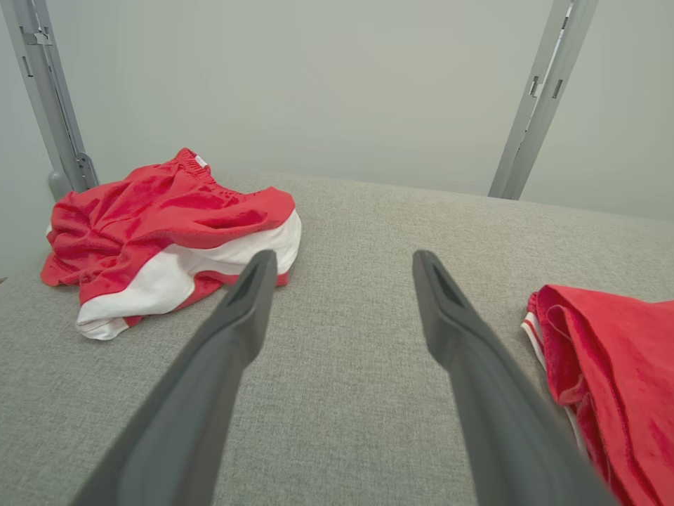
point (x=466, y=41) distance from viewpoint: 24.4 inches
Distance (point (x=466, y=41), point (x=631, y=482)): 27.1 inches
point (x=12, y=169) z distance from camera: 22.5 inches
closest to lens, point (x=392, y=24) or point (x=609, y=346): point (x=609, y=346)
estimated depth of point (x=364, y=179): 30.9 inches
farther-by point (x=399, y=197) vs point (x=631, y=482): 11.2 inches
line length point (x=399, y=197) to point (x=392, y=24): 15.2 inches
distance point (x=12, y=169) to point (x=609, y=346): 33.6 inches
